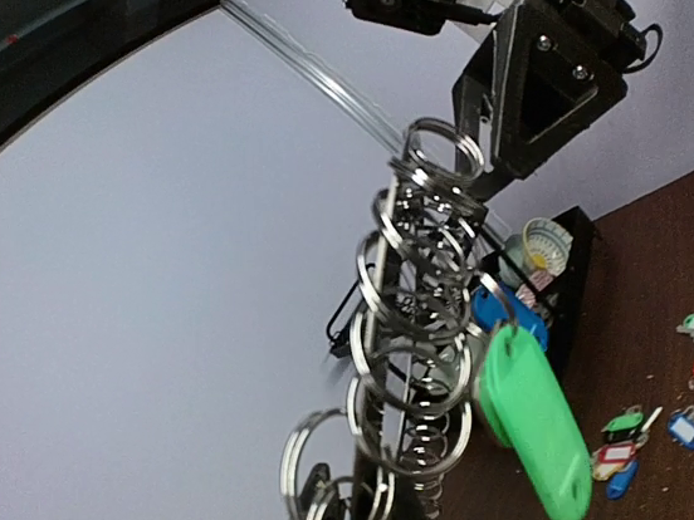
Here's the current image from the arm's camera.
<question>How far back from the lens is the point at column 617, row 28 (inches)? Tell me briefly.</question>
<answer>Somewhere near 5.7 in.</answer>
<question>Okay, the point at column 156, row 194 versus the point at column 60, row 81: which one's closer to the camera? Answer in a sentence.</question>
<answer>The point at column 156, row 194 is nearer the lens.</answer>
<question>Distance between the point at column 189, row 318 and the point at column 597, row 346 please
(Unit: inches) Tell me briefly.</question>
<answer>Close to 24.7 in.</answer>
